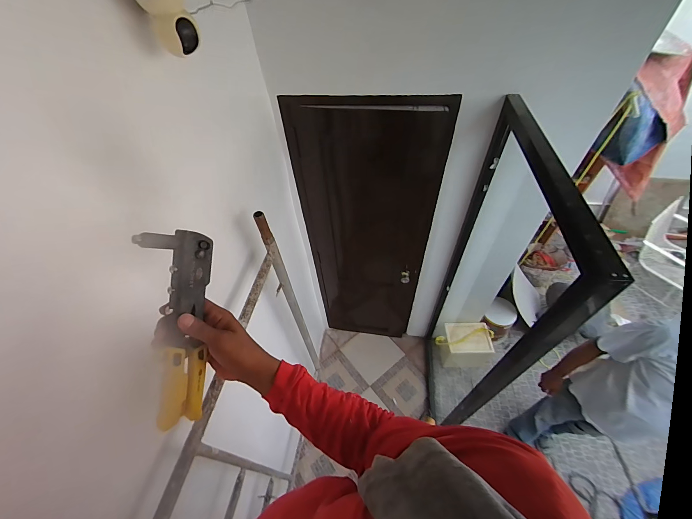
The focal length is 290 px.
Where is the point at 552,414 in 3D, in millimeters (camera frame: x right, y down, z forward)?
(1238, 934, 1754)

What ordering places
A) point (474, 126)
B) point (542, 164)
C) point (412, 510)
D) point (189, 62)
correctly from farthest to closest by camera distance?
1. point (474, 126)
2. point (542, 164)
3. point (189, 62)
4. point (412, 510)

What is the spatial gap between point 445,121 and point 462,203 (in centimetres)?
44.2

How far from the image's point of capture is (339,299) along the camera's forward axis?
2668 mm

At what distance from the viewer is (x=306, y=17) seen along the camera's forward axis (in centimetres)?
108.1

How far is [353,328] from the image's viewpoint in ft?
9.37

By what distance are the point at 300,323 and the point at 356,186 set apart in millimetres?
1094

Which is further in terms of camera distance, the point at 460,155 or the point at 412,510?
the point at 460,155

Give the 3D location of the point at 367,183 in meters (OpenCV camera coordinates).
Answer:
(0.151, -0.525, 2.010)

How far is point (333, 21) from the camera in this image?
108.8cm

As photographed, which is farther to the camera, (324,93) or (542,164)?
(324,93)

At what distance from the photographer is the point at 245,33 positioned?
1.02 metres

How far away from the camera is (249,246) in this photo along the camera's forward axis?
1125 mm

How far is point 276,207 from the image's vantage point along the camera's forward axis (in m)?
1.69

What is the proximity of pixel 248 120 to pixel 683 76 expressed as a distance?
2.09m

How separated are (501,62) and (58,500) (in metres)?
1.69

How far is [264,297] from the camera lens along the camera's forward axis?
136.4 cm

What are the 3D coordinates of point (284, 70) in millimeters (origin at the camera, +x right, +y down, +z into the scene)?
(-250, -772, 1194)

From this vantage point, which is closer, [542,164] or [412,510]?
[412,510]

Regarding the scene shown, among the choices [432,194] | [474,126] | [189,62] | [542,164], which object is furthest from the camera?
[432,194]

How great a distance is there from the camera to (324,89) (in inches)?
48.88

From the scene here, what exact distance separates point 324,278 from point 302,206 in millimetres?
802

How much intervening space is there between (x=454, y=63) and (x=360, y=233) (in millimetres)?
1343
